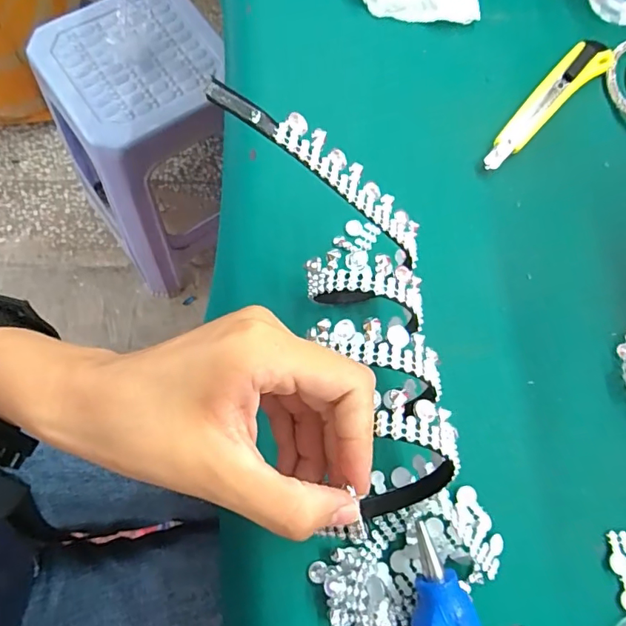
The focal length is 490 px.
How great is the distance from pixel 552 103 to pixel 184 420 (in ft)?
1.010

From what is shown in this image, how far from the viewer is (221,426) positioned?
166 mm

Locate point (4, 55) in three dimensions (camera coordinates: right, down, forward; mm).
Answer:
(-599, -499, 943)

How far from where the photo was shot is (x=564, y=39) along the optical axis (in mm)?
342

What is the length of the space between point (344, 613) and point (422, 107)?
295 mm

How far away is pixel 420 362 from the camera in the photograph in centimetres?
21.7

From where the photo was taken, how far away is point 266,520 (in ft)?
0.528

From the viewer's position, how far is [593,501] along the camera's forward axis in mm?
259

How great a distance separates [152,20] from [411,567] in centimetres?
81.1

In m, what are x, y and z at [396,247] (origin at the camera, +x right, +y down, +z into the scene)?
(0.040, -0.031, 0.233)

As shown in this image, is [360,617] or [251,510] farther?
[360,617]

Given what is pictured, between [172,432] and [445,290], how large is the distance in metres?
0.174

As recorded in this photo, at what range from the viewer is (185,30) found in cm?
73.9

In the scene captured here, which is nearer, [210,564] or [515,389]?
[515,389]

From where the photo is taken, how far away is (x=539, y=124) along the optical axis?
1.047 feet

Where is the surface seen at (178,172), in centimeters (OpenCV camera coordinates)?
(-31.1, -32.3, 112.8)

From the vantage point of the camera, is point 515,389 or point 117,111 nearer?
point 515,389

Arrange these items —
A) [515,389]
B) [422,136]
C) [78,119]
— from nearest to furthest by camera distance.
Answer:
[515,389] → [422,136] → [78,119]

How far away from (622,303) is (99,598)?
40.1cm

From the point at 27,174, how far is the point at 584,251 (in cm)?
117.6

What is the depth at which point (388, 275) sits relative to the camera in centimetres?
22.6

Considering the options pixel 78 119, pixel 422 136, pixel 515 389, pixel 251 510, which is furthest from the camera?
pixel 78 119

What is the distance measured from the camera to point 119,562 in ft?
1.236
